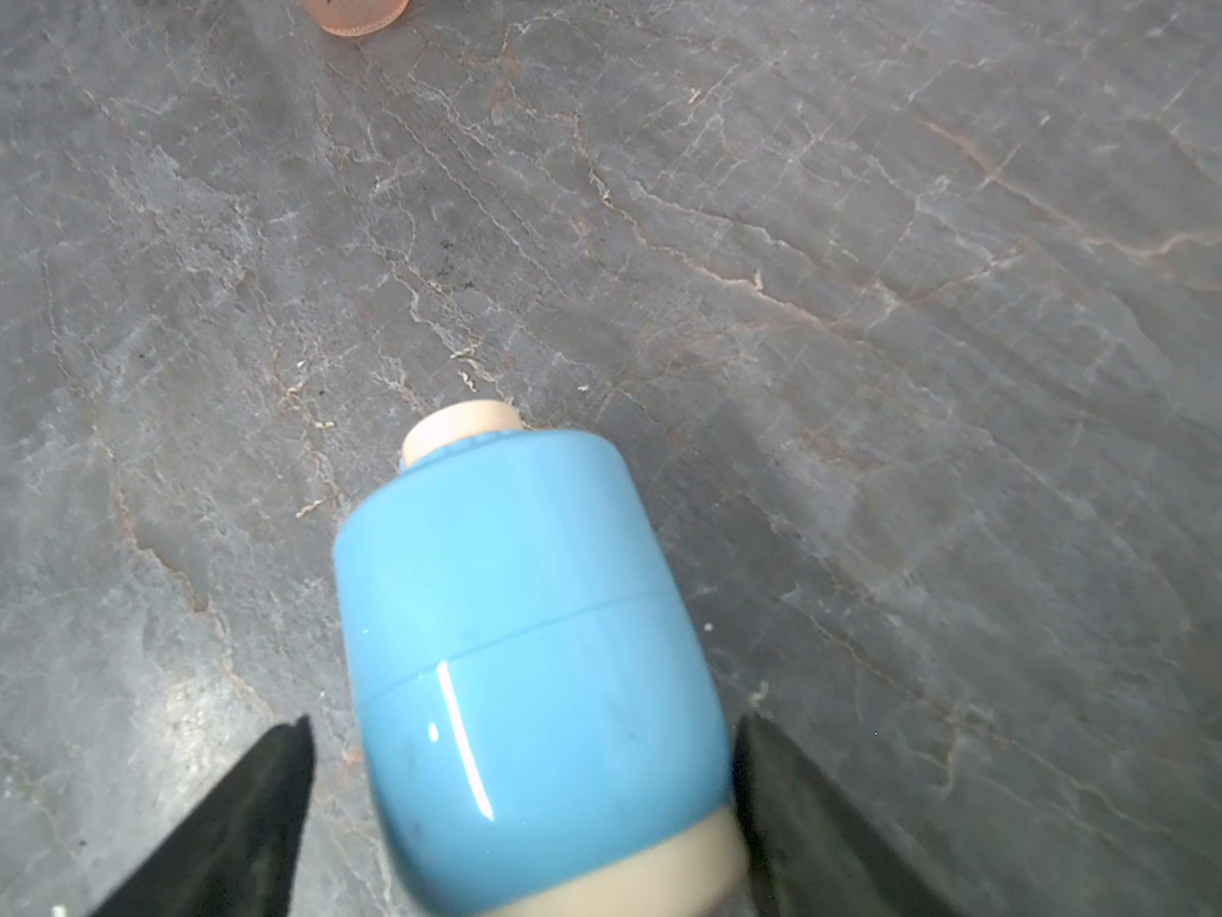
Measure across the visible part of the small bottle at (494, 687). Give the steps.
Real size ≈ 5.3 cm
Edges: (357, 717), (698, 643)
Size in the image = sqrt((698 - 357)^2 + (717 - 643)^2) = 349 px
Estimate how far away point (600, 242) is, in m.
0.216
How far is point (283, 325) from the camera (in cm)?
21.9
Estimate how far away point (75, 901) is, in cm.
15.0
